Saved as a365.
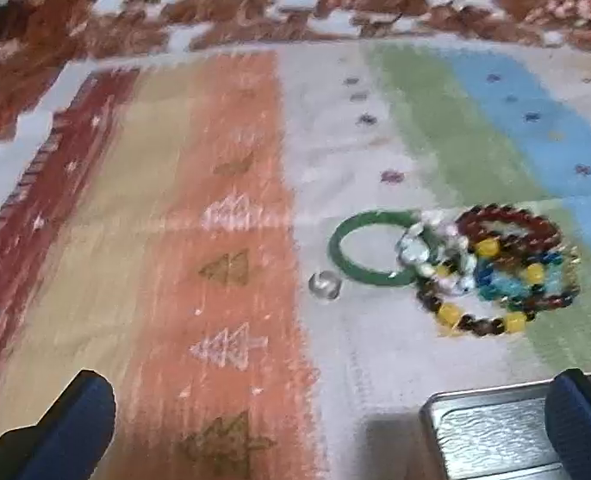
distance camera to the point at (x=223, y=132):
52.0 cm
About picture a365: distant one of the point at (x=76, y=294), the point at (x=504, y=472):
The point at (x=76, y=294)
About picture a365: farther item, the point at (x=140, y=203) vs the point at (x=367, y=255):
The point at (x=140, y=203)
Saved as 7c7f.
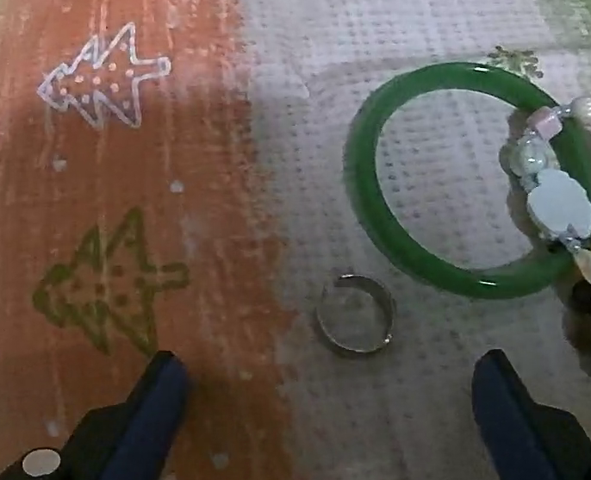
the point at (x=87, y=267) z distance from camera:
13.4 cm
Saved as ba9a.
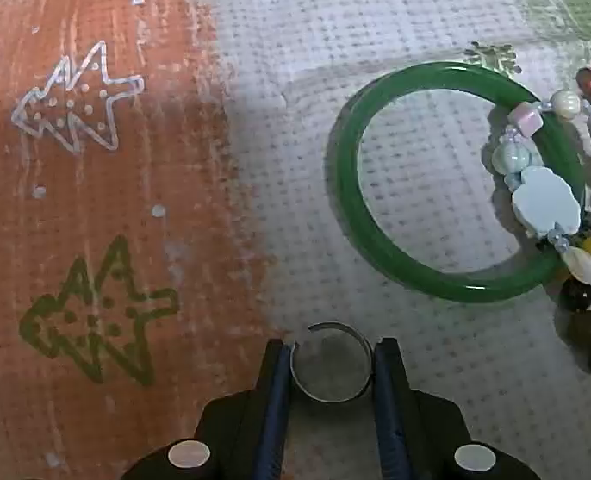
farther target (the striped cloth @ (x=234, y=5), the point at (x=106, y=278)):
The striped cloth @ (x=234, y=5)
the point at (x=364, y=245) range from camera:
13.6 cm
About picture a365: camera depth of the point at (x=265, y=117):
54.7 cm
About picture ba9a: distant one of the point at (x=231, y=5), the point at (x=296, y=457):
The point at (x=231, y=5)
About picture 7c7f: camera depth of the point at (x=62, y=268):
13.3 cm
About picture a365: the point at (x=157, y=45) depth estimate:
77.4 cm
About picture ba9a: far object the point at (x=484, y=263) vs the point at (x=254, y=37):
The point at (x=254, y=37)
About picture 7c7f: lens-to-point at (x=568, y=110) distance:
14.5 cm
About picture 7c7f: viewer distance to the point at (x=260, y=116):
15.1 cm
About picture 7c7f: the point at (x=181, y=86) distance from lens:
15.5 cm
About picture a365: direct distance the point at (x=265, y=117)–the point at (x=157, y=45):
34.2 cm
